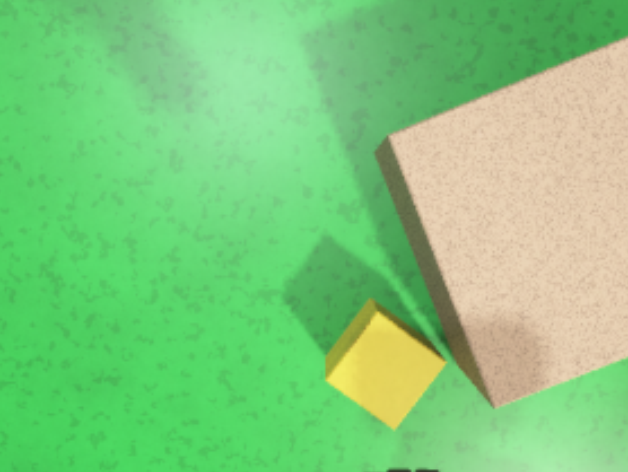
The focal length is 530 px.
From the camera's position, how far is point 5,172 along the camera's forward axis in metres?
0.257

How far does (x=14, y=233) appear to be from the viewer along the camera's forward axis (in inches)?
10.16

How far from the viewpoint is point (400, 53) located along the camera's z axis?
250mm

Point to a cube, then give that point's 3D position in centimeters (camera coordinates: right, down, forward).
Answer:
[382,364], at (2.9, 5.5, 21.9)

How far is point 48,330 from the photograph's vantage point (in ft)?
0.852

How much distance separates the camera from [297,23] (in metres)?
0.251

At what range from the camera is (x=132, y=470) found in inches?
10.30
